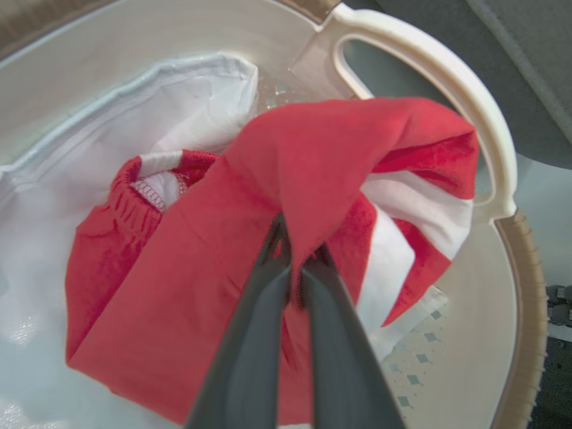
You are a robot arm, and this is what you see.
Question: Give the depth of the spot at (490, 336) relative to the camera. Roughly is fine. Say it as you would aloud.
Answer: Fourteen centimetres

Question: whats closer to the camera the spot at (514, 81) or the spot at (531, 365)
Answer: The spot at (531, 365)

Question: Which sits closer to the camera, the spot at (410, 372) or the spot at (501, 218), in this frame?
Answer: The spot at (501, 218)

Question: What's the 3D distance the spot at (189, 88) to the spot at (501, 218)? Roughly is fine. Say it as you would aloud.
Answer: Sixteen centimetres

Question: Camera distance of the spot at (151, 103)? Roughly is fine. Say it as you would aloud.
Answer: Fourteen centimetres

Question: How far from the camera would you say the spot at (189, 88) is? Roughly is fine. Say it as you would aloud.
Answer: Fourteen centimetres

